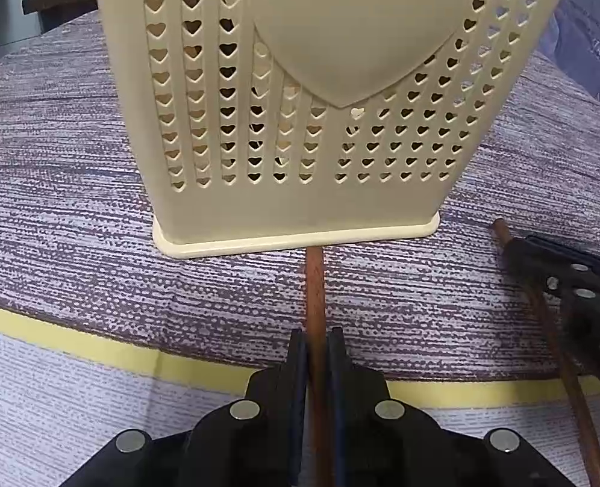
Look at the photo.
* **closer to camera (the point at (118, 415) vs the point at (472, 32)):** the point at (472, 32)
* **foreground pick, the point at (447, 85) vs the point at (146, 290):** the point at (447, 85)
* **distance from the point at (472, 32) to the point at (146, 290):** 6 inches
